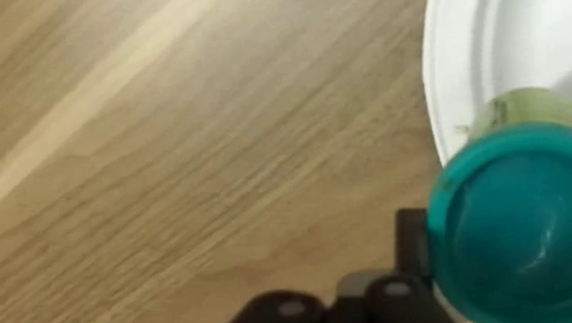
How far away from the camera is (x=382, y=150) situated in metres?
0.250

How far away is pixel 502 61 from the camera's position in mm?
217

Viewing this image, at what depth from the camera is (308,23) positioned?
246 mm

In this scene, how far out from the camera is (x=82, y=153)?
0.293 metres

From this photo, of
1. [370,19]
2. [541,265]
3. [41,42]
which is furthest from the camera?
[41,42]

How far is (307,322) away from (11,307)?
0.249 m

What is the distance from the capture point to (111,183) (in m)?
0.293

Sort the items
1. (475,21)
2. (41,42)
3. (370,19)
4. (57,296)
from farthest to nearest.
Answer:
(57,296)
(41,42)
(370,19)
(475,21)

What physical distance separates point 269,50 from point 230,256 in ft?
0.281

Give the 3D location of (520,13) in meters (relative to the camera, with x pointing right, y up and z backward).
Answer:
(0.075, 0.048, -0.214)

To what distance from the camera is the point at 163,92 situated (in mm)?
273

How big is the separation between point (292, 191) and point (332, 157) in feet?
0.071

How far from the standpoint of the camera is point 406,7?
23.2 cm

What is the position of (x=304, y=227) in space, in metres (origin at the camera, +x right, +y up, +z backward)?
(0.008, -0.025, -0.270)

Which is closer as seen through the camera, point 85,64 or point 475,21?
point 475,21

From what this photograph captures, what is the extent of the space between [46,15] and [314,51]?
104mm

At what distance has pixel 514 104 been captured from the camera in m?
0.174

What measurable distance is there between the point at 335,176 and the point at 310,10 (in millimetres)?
61

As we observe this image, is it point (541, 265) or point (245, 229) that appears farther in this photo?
point (245, 229)

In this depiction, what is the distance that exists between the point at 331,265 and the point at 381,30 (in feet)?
0.308

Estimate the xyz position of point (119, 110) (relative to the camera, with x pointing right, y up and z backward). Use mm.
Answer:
(-63, 20, -281)

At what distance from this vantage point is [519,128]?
0.142 m

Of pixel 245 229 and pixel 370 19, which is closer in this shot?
pixel 370 19
